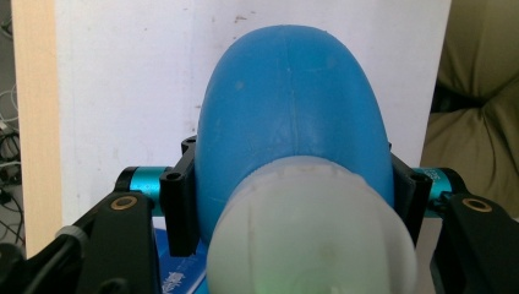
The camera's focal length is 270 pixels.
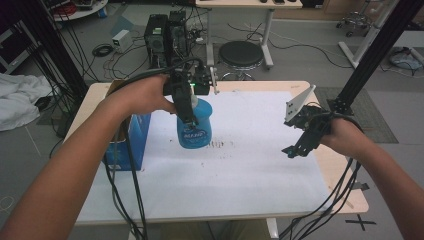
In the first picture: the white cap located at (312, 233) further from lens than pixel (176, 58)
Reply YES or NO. NO
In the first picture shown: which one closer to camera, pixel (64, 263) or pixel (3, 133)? pixel (64, 263)
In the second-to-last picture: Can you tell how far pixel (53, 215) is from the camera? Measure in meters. 0.435m
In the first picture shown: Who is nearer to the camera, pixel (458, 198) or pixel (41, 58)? pixel (458, 198)
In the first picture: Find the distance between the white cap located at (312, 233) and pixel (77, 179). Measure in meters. 0.451m
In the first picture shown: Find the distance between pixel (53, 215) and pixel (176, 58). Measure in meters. 0.338m
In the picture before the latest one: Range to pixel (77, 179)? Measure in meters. 0.401m
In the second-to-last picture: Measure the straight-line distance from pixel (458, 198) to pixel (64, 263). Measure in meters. 0.105m
